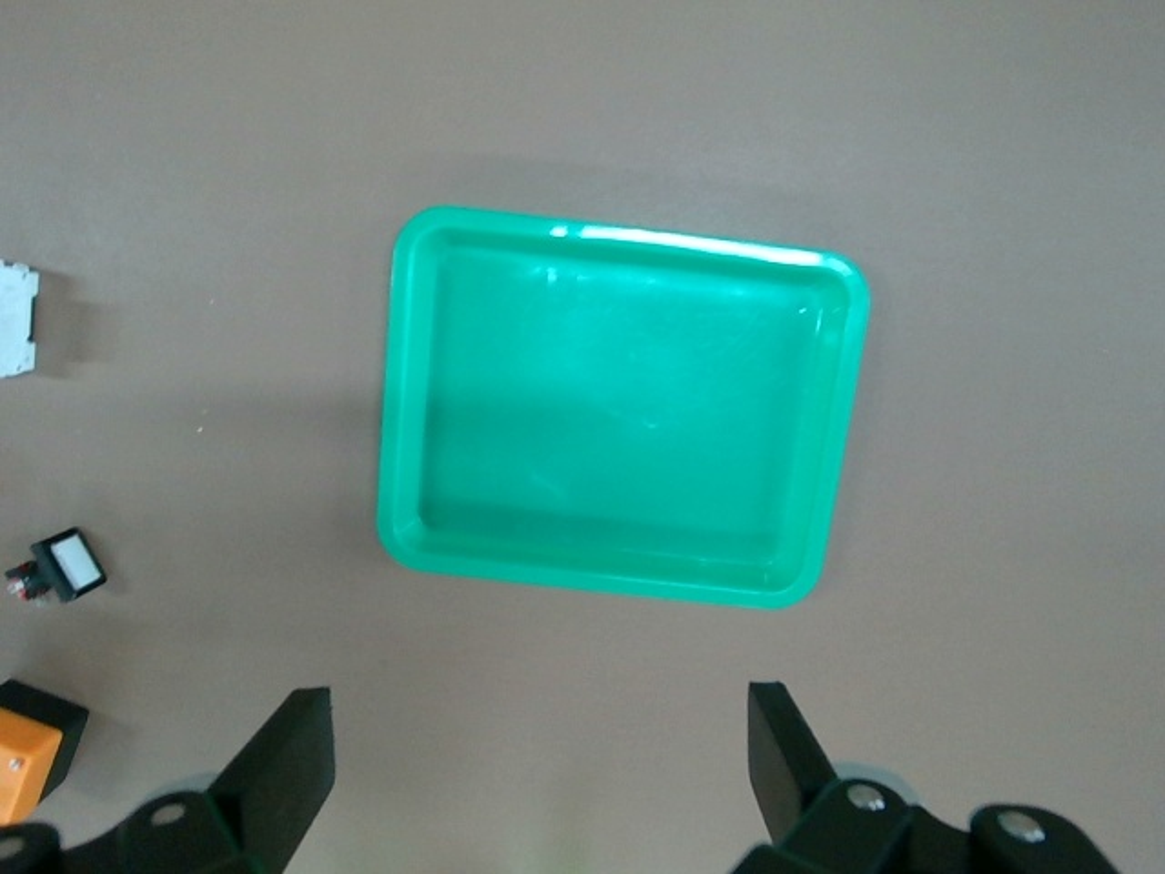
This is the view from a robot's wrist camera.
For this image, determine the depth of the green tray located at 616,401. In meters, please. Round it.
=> 0.53
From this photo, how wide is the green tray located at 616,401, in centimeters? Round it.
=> 33
